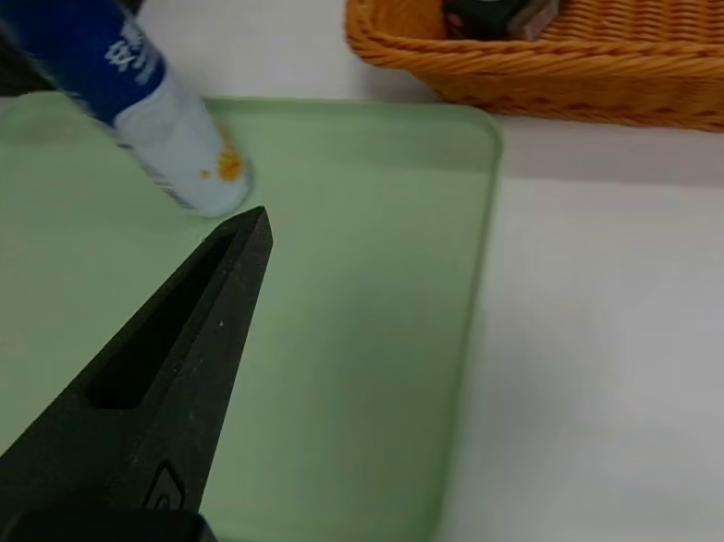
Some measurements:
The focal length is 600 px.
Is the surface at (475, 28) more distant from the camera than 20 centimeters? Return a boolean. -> True
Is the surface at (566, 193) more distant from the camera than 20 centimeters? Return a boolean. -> True
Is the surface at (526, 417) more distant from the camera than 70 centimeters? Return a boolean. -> False
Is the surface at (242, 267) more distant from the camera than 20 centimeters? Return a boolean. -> False
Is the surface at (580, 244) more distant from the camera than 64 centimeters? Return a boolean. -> False
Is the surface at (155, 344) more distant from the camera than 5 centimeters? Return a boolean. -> True
